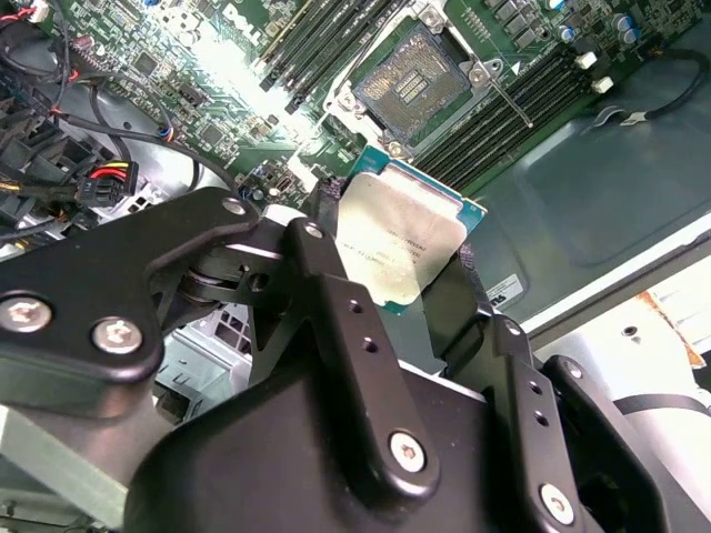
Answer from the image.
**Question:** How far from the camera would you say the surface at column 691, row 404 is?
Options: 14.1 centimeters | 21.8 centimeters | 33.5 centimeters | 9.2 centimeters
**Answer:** 33.5 centimeters

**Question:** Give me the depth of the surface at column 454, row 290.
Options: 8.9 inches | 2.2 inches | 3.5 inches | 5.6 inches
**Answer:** 5.6 inches

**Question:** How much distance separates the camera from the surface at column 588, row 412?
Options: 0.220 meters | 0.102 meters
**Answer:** 0.102 meters

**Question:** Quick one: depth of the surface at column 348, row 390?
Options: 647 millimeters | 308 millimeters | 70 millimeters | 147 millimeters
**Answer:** 70 millimeters

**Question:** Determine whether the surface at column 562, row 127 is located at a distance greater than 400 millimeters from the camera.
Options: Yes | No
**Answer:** No

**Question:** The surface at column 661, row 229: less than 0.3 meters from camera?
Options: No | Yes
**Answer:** Yes

